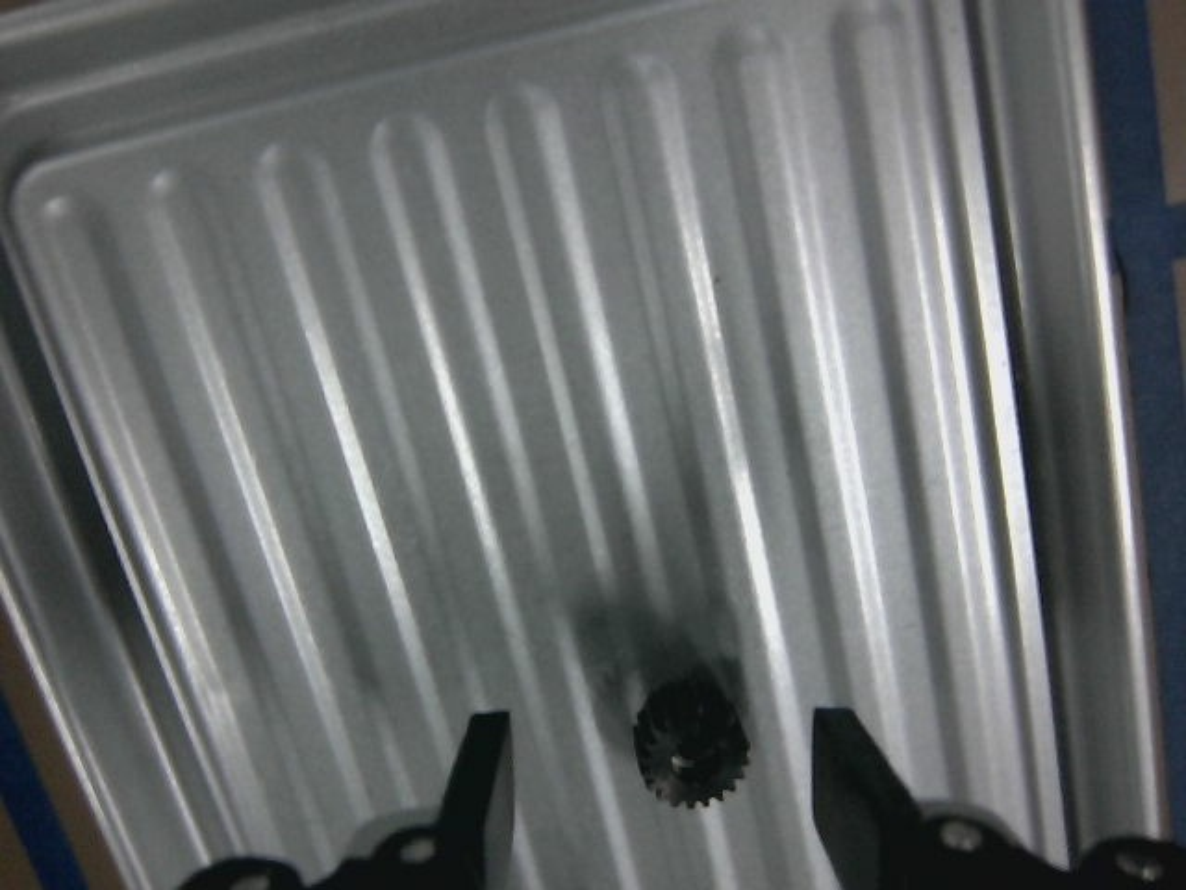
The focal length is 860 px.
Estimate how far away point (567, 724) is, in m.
0.17
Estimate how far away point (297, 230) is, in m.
0.15
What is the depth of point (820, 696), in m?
0.17
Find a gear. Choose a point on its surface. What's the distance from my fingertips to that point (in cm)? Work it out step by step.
Where the fingertips would meet: at (660, 755), depth ≈ 16.0 cm
Gear: at (690, 737), depth ≈ 16.5 cm
Forward = object depth − fingertip depth = 16.5 − 16.0 = 0.5 cm
Right of the fingertips ≈ 0.6 cm
Down from the fingertips ≈ -0.2 cm
Distance = √(forward² + right² + down²) = √(0.5² + 0.6² + (-0.2)²) = 0.8 cm
